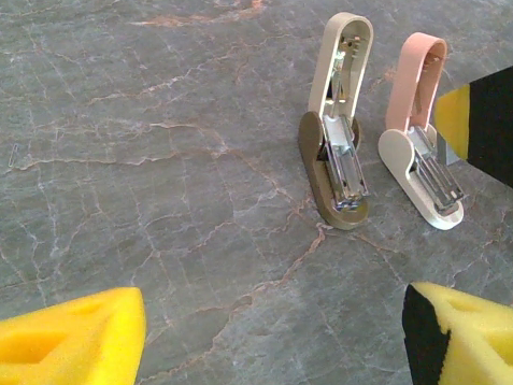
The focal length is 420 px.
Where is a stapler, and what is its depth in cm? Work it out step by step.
Pixel: (329, 138)
Edges: (332, 224), (337, 14)
Size in pixels = sqrt((337 - 332)^2 + (224 - 14)^2) = 210 px
Actual size: about 11.0 cm
Depth = focal length * actual size / size in pixels = 420 * 11.0 / 210 = 22.0 cm
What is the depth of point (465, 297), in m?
0.08
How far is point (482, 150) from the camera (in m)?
0.18
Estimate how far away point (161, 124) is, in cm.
22.5
